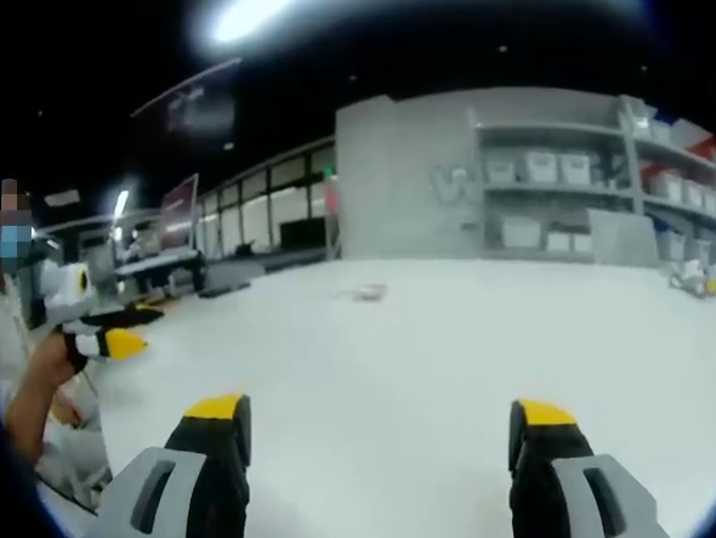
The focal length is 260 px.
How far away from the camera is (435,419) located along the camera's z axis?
15.5 cm

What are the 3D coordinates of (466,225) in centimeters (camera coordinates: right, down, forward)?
(134.6, -55.9, 297.3)

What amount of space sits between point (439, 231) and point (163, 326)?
3.137 metres

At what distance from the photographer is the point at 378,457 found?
0.126 meters

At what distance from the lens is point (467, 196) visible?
293.6cm

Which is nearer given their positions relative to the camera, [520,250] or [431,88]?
[520,250]

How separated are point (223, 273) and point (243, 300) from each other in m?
2.348

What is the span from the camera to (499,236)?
268.0 centimetres

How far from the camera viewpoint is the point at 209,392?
0.644ft

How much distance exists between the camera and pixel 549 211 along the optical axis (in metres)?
2.400

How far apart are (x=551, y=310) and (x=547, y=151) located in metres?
3.089

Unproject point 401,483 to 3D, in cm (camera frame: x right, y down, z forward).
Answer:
(2.2, 11.6, 10.2)

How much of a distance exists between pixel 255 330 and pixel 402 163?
3.295 metres

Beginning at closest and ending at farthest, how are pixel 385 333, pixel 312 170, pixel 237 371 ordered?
pixel 237 371, pixel 385 333, pixel 312 170

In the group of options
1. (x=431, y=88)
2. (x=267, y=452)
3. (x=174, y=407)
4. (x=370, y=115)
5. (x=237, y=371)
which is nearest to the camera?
(x=267, y=452)

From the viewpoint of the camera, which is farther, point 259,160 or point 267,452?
point 259,160

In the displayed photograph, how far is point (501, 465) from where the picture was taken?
0.098 m

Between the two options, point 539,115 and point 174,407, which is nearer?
point 174,407

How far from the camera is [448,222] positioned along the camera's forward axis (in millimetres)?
3073

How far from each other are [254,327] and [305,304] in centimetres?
14.7

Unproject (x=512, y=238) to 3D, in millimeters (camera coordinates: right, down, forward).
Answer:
(1618, -340, 2340)

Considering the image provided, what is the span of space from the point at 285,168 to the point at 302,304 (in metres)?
4.417

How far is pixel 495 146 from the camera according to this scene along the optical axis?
248.8cm
